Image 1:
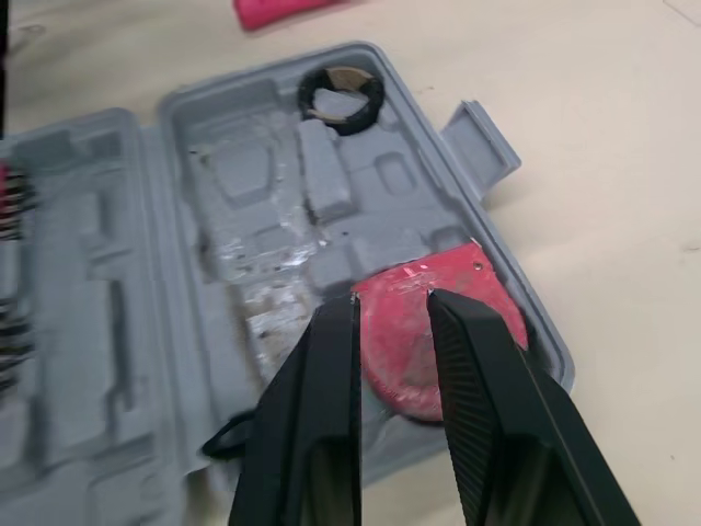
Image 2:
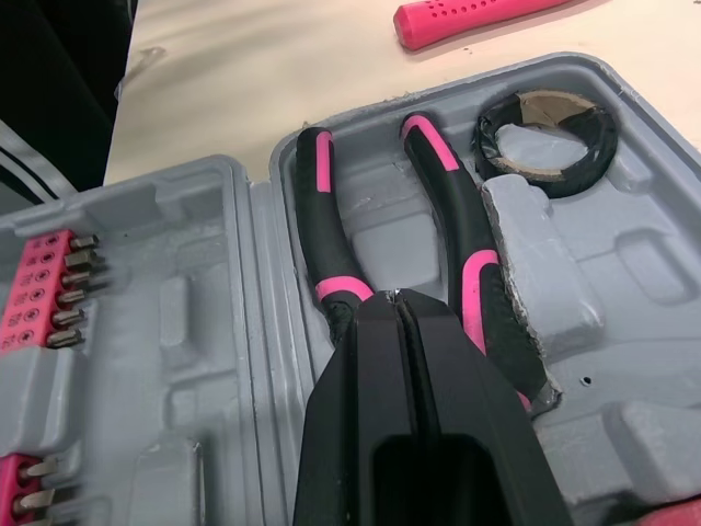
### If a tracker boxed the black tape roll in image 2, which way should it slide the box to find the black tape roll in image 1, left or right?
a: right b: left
b

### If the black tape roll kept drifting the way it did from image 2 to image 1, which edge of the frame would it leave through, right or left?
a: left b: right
a

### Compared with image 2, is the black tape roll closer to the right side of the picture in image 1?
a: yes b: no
b

